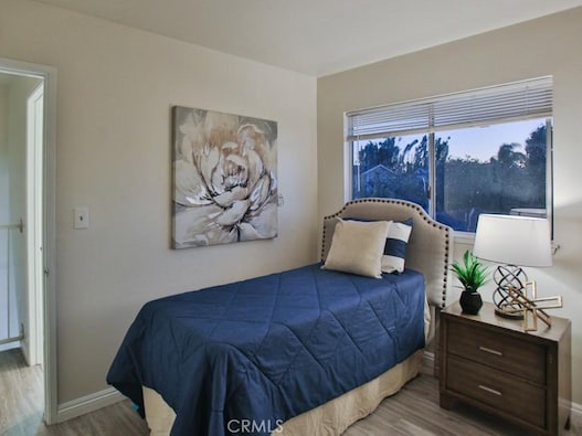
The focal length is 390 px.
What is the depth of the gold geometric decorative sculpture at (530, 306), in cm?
224.0
